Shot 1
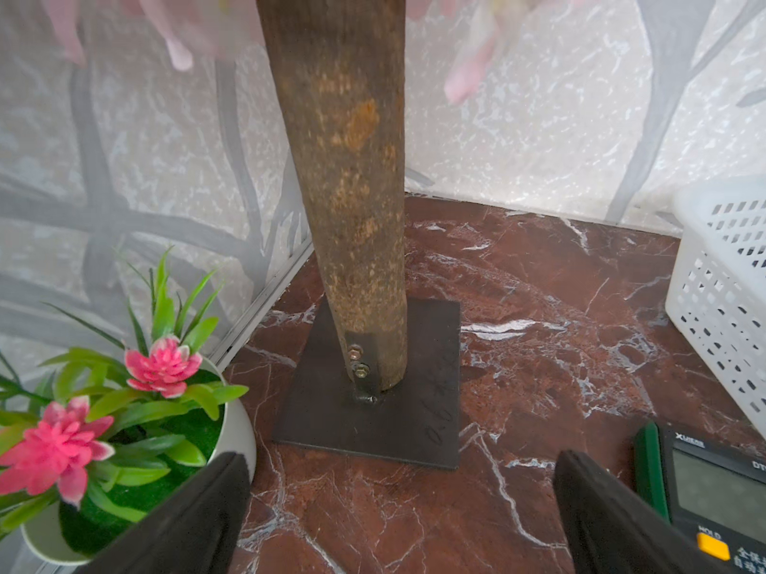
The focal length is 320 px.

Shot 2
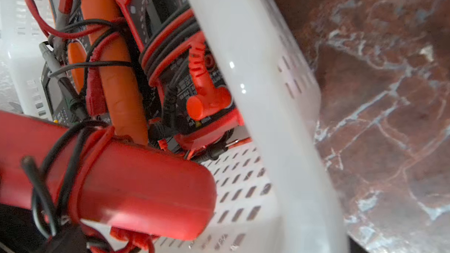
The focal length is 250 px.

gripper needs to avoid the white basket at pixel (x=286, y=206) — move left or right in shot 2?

left

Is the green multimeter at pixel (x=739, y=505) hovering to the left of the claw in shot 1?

no

